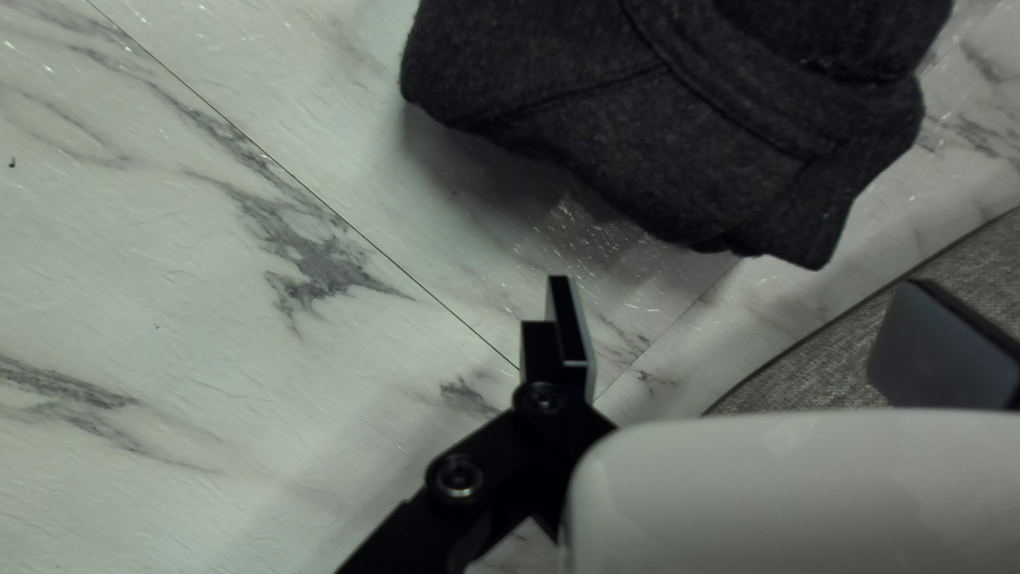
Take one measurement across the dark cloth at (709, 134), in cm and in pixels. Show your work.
Physical span ≈ 15.6 cm
Edge pixels: (476, 134), (916, 134)
Span in the image = 916 - 476 = 440 px
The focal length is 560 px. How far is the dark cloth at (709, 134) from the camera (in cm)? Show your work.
Depth = focal length · physical span / span in the image = 560 · 15.6 / 440 = 19.9 cm
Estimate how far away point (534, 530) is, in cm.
31.2
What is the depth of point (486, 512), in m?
0.095
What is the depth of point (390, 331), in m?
0.259
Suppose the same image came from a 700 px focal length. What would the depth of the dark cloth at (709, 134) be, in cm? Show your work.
Depth = focal length · physical span / span in the image = 700 · 15.6 / 440 = 24.8 cm
